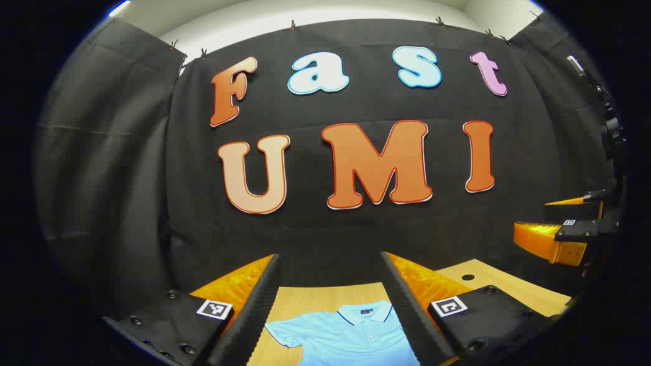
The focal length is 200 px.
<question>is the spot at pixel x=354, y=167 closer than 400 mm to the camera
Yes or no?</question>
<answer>No</answer>
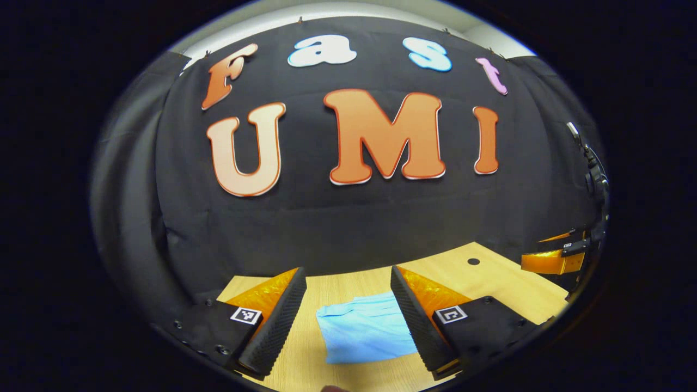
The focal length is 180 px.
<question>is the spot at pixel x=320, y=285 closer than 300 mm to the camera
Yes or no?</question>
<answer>No</answer>
